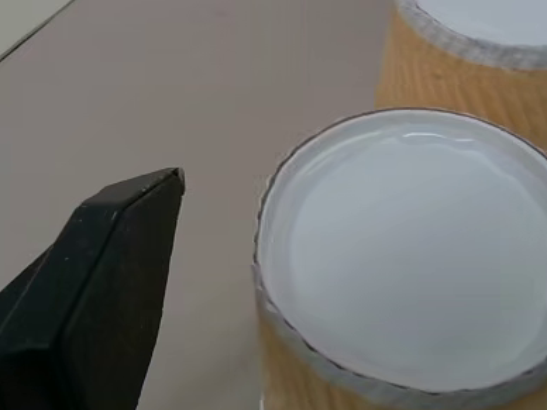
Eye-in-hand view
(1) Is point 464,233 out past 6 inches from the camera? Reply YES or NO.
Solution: NO
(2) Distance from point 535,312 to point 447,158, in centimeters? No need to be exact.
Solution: 3 centimeters
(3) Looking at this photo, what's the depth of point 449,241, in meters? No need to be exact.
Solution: 0.08 meters
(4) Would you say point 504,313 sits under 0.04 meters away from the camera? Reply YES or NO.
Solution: NO
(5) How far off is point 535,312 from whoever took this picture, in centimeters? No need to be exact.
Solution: 7 centimeters
